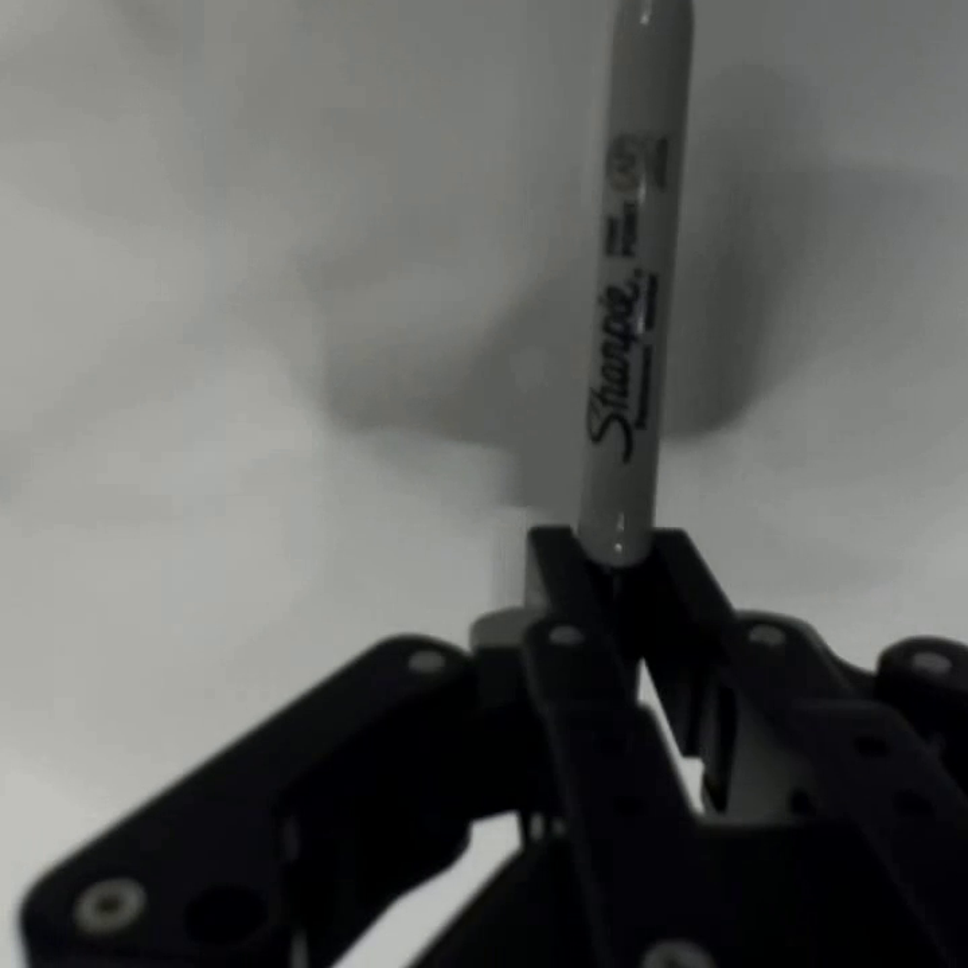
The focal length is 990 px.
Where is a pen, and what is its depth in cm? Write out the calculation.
Position in the image: (635, 270)
Edges: (598, 279), (671, 285)
Apparent size = √((671 − 598)² + (285 − 279)²) = 73 px
Real size ≈ 1.1 cm
Distance = focal length × real size ÷ apparent size = 990 × 1.1 ÷ 73 = 14.9 cm
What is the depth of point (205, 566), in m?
0.210
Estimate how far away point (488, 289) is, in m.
0.185
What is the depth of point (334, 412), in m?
0.195
